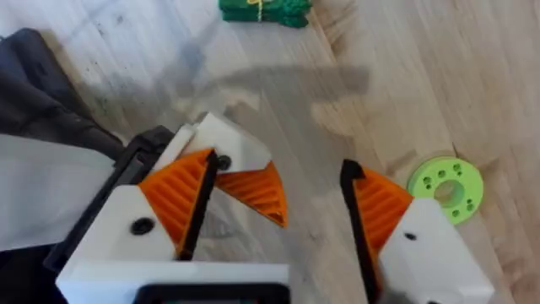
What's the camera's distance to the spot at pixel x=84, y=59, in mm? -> 356 mm
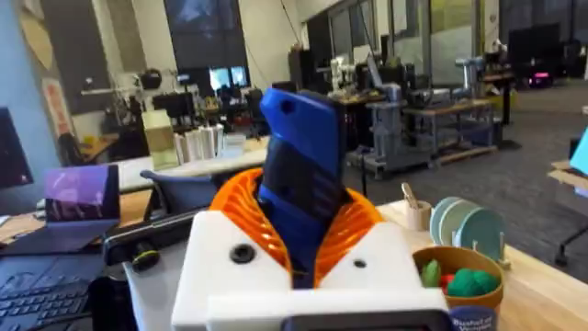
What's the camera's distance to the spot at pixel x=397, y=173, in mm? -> 3984 mm
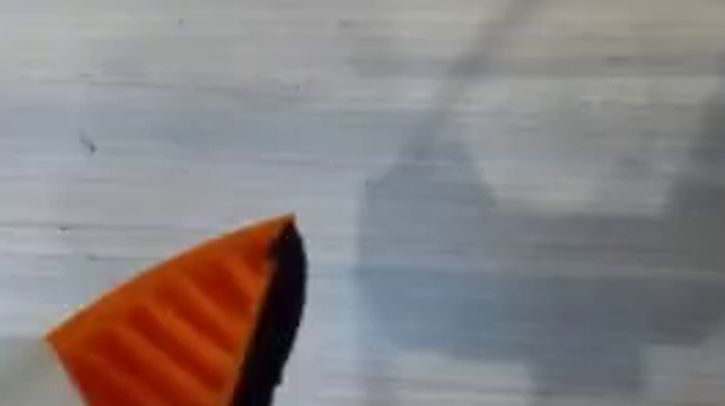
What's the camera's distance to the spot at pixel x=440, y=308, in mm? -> 291 mm
